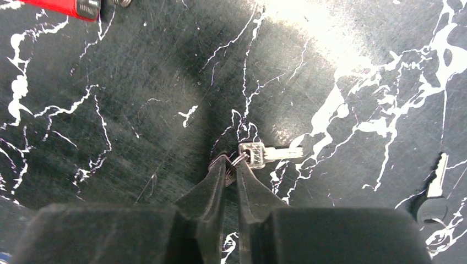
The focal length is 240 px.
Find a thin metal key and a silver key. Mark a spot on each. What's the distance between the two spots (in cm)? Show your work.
Thin metal key: at (430, 204), depth ≈ 15.9 cm
Silver key: at (263, 155), depth ≈ 15.2 cm
Difference across the image ≈ 11.9 cm
Depth difference = 15.9 - 15.2 = 0.7 cm
Straight-line distance = √(difference across the image² + depth difference²) = √(11.9² + 0.7²) = 11.9 cm
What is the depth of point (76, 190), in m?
0.169
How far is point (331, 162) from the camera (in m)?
0.154
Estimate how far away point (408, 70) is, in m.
0.131
